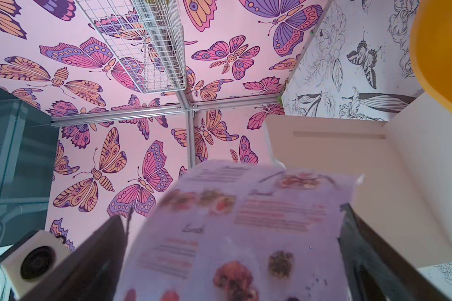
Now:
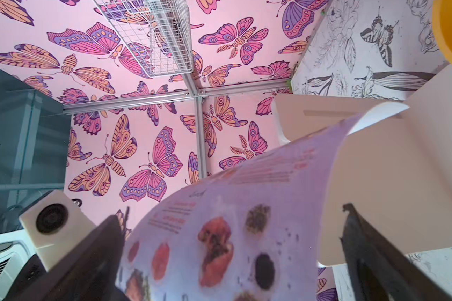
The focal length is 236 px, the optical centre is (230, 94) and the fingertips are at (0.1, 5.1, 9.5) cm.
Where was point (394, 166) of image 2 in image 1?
[379, 186]
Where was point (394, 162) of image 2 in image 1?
[379, 181]
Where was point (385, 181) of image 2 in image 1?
[370, 200]
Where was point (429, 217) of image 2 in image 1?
[412, 236]
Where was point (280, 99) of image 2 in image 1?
[272, 120]
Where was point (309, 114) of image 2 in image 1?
[299, 134]
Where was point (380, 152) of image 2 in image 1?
[365, 172]
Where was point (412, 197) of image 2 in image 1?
[396, 216]
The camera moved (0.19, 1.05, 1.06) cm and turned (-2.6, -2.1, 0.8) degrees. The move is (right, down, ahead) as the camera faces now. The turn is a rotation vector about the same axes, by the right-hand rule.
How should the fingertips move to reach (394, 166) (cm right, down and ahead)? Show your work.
In image 1: (379, 186)
Lens distortion: small
Corrected for the turn = (379, 186) rotated by (2.6, 2.1, -0.8) degrees = (390, 174)
Parallax in y = 174 - 166 = 8 px, too small to triangulate
Depth ≈ 27.1 cm
Right of the camera ≈ 18.9 cm
Down from the camera ≈ 7.7 cm
Offset = (right, down, depth) - fingertips = (18.9, 7.7, 27.1) - (0.1, 5.1, 9.5) = (18.8, 2.6, 17.6) cm
Between the fingers? no
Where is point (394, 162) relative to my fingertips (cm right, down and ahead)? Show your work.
In image 1: (379, 181)
Lens distortion: small
Corrected for the turn = (379, 181) rotated by (2.6, 2.1, -0.8) degrees = (390, 169)
Parallax in y = 169 - 162 = 7 px, too small to triangulate
Depth ≈ 27.6 cm
Right of the camera ≈ 19.3 cm
Down from the camera ≈ 7.4 cm
Offset = (right, down, depth) - fingertips = (19.3, 7.4, 27.6) - (0.1, 5.1, 9.5) = (19.2, 2.3, 18.1) cm
Between the fingers? no
